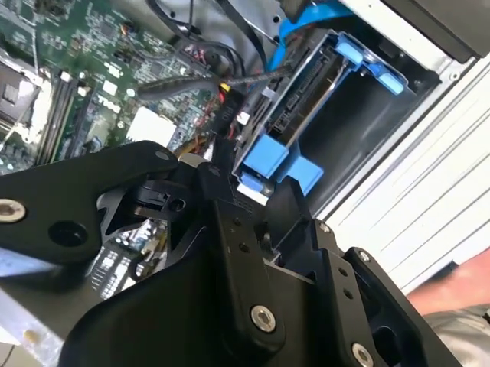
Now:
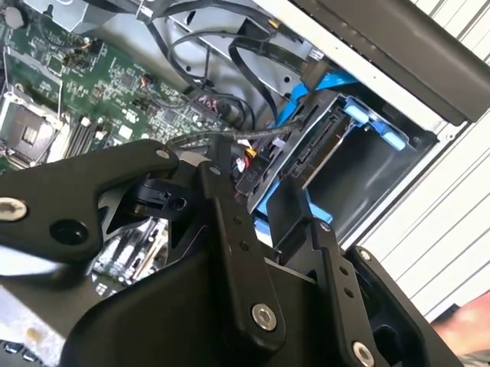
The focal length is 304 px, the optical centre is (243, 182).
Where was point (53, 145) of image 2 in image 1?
[35, 103]
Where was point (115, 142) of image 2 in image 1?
[100, 99]
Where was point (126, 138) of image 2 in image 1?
[111, 94]
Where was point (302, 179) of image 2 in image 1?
[290, 129]
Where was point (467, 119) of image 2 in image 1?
[475, 54]
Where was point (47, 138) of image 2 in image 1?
[29, 95]
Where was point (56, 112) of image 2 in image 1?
[33, 66]
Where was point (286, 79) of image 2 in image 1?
[275, 19]
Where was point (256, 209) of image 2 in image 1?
[243, 162]
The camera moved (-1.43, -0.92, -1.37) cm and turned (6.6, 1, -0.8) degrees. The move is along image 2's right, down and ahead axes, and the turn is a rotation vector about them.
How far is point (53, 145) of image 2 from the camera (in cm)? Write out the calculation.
Same point in image 1: (35, 103)
Lens distortion: small
With the camera's turn undone = (35, 103) rotated by (-6.6, -1, 0.8) degrees = (33, 136)
Disparity in x = 33 - 53 = -20 px
Pixels from centre = 33 - 243 = -210 px
Depth = (focal length × move right - pixels from centre × move ahead) / disparity = (304 × (-1.43) - (-210) × (-1.37)) / (-20) = (-434.72 - 287.7) / (-20) = -722.42 / (-20) = 36.1 cm
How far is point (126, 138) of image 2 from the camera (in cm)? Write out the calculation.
Same point in image 1: (111, 94)
Lens distortion: small
With the camera's turn undone = (111, 94) rotated by (-6.6, -1, 0.8) degrees = (109, 129)
Disparity in x = 109 - 126 = -17 px
Pixels from centre = 109 - 243 = -134 px
Depth = (focal length × move right - pixels from centre × move ahead) / disparity = (304 × (-1.43) - (-134) × (-1.37)) / (-17) = (-434.72 - 183.58) / (-17) = -618.3 / (-17) = 36.4 cm
